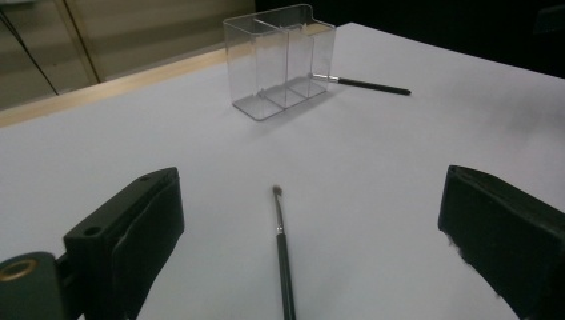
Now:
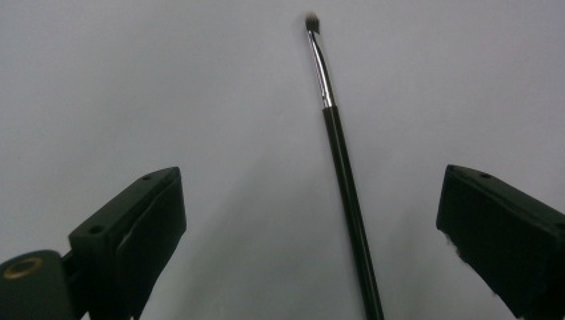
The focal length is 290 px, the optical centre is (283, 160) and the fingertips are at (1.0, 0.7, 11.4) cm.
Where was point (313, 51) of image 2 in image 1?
[275, 204]
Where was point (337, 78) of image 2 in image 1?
[289, 221]
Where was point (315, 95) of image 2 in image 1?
[272, 228]
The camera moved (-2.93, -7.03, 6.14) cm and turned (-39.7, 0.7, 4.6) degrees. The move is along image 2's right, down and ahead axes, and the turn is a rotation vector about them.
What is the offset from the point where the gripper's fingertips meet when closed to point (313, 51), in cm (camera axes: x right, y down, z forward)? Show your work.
Same point in image 1: (275, 204)
Lens distortion: small
Without the rotation = (275, 204) rotated by (39.7, -0.7, -4.6) degrees = (265, -14)
Parallax in y = -14 − 51 = -65 px
Pixels from centre = -14 − 160 = -174 px
Depth = (focal length × move down − pixels from centre × move ahead) ÷ parallax = (290 × (-7.03) − (-174) × 6.14) ÷ (-65) = (-2038.7 − (-1068.36)) ÷ (-65) = -970.34 ÷ (-65) = 14.9 cm
Right of the camera = (x − centre x) × depth ÷ focal length = (313 − 283) × 14.9 ÷ 290 = 1.5 cm
Down from the camera = (y − centre y) × depth ÷ focal length = (51 − 160) × 14.9 ÷ 290 = -5.6 cm
From the fingertips = (right, down, depth) − fingertips = (1.5, -5.6, 14.9) − (1.0, 0.7, 11.4) = (0.5, -6.3, 3.5) cm
Would closing now pinch that exact spot? no
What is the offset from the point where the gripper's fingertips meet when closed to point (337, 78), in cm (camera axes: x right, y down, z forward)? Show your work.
Same point in image 1: (289, 221)
Lens distortion: small
Without the rotation = (289, 221) rotated by (39.7, -0.7, -4.6) degrees = (282, 7)
Parallax in y = 7 − 78 = -71 px
Pixels from centre = 7 − 160 = -153 px
Depth = (focal length × move down − pixels from centre × move ahead) ÷ parallax = (290 × (-7.03) − (-153) × 6.14) ÷ (-71) = (-2038.7 − (-939.42)) ÷ (-71) = -1099.28 ÷ (-71) = 15.5 cm
Right of the camera = (x − centre x) × depth ÷ focal length = (337 − 283) × 15.5 ÷ 290 = 2.9 cm
Down from the camera = (y − centre y) × depth ÷ focal length = (78 − 160) × 15.5 ÷ 290 = -4.4 cm
From the fingertips = (right, down, depth) − fingertips = (2.9, -4.4, 15.5) − (1.0, 0.7, 11.4) = (1.9, -5.1, 4.1) cm
Would closing now pinch that exact spot? no
